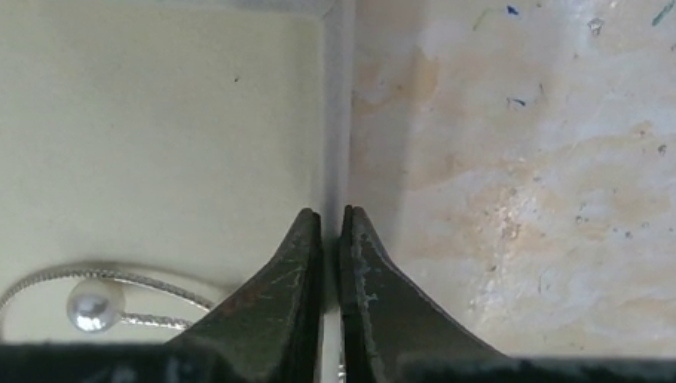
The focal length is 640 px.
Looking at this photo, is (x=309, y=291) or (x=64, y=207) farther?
(x=64, y=207)

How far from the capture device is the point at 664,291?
0.879 feet

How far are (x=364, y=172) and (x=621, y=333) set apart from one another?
0.475 feet

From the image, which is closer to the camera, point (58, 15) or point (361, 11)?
point (58, 15)

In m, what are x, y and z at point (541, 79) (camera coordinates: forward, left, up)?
(0.204, -0.066, 0.036)

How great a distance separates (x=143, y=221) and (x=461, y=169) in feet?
0.384

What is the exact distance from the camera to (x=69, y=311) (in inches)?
7.52

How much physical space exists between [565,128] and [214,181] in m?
0.125

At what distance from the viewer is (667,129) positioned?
8.33 inches

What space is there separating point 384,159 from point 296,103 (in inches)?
4.13

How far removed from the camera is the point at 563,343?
0.301 meters

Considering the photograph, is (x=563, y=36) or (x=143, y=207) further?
(x=563, y=36)

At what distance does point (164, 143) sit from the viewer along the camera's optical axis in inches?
5.84

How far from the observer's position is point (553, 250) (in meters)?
0.258

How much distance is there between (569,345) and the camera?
30.0cm

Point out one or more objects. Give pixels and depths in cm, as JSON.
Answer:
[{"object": "single pale bead", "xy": [89, 305], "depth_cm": 18.6}]

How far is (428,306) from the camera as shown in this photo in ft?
0.299

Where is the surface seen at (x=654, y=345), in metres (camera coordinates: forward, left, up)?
(0.294, -0.144, -0.069)
